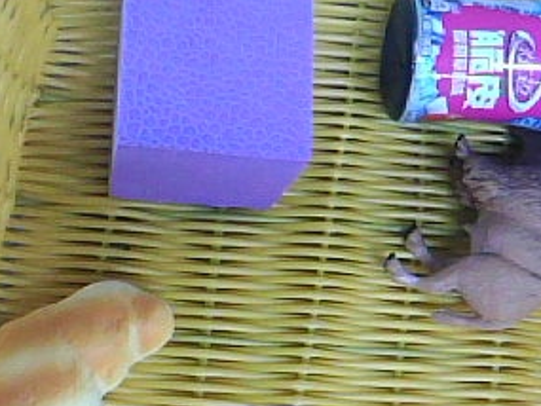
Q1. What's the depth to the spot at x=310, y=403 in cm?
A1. 31.9 centimetres.

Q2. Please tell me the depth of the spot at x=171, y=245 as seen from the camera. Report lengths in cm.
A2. 33.0 centimetres.

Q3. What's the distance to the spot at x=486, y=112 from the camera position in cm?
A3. 33.9 centimetres.

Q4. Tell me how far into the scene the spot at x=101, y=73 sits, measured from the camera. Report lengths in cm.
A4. 34.8 centimetres.

